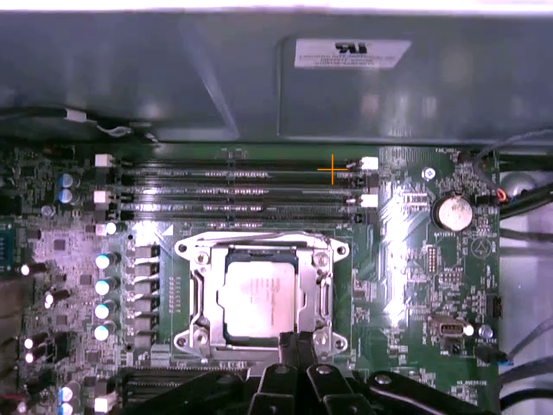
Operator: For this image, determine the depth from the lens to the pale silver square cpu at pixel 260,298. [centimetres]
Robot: 19.8 cm.
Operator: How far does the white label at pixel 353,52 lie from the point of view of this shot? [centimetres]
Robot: 9.5 cm.
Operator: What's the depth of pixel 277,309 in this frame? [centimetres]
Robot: 19.8 cm.
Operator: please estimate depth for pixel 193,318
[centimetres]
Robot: 20.2 cm.
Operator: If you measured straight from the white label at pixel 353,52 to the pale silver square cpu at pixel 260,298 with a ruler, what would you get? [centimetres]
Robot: 14.3 cm.
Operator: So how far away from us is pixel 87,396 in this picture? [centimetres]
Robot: 20.5 cm.
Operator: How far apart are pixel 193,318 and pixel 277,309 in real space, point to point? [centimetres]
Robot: 5.1 cm.
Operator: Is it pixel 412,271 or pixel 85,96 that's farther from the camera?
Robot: Pixel 412,271.
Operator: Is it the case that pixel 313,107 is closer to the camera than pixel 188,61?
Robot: No.
